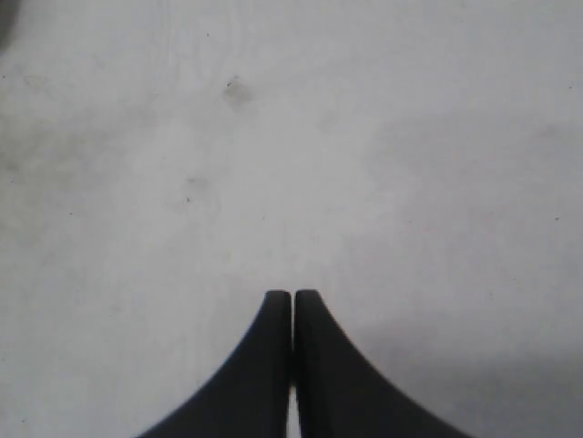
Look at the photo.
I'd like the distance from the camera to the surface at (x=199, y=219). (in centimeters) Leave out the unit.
21.2
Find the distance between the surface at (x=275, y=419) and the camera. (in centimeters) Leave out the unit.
6.3
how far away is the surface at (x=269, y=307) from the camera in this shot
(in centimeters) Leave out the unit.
10.3
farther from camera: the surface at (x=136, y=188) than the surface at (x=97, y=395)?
yep
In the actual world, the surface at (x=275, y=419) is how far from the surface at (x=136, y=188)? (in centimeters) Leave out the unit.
18.7
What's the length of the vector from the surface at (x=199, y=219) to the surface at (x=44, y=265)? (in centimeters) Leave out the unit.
7.7
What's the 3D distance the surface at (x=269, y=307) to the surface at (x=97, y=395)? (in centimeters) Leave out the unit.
11.5
